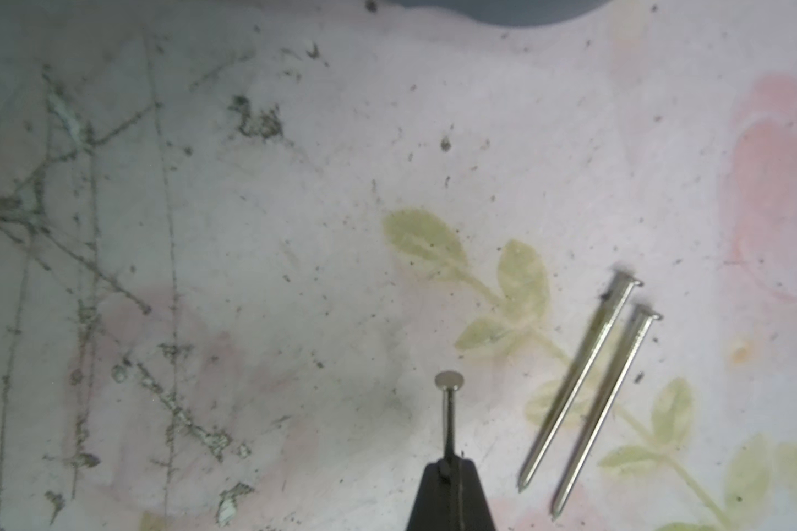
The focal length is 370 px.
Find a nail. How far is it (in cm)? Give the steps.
Location: (643, 317)
Opposite edges: (563, 477), (650, 308)
Size in the image = sqrt((650 - 563)^2 + (477 - 308)^2) = 190 px
Real size: about 6.0 cm
Depth = focal length * real size / size in the image = 370 * 6.0 / 190 = 11.7 cm
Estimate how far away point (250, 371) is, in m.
0.11
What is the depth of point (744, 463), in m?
0.13
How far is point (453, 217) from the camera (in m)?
0.10
